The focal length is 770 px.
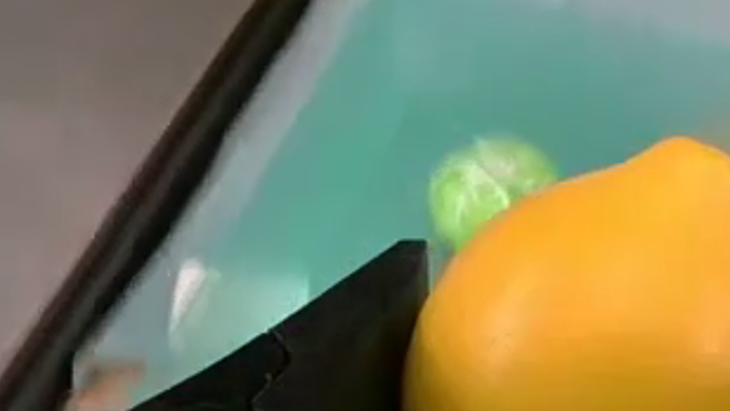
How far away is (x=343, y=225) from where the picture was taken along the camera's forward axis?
0.332m

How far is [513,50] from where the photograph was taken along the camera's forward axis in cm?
32.0

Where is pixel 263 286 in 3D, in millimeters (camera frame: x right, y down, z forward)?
(-37, 31, 311)

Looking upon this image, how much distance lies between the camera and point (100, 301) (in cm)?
32.0

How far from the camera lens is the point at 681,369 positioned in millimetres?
64

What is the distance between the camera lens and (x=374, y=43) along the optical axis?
315 mm

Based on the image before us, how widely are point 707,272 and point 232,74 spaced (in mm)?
318

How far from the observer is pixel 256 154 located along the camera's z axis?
0.352 m

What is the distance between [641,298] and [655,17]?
33.3 centimetres

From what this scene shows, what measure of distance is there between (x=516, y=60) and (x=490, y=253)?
262 millimetres

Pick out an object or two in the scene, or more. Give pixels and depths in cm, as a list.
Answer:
- yellow lemon [608,348]: 6.5 cm

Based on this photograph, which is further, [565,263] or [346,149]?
[346,149]

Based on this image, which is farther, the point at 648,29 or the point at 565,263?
the point at 648,29

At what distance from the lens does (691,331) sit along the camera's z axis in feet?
0.212

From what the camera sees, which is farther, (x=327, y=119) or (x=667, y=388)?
(x=327, y=119)

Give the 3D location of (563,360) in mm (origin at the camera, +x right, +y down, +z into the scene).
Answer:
(18, 14, 67)

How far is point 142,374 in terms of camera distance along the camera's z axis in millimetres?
301

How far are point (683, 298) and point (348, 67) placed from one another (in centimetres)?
25.0
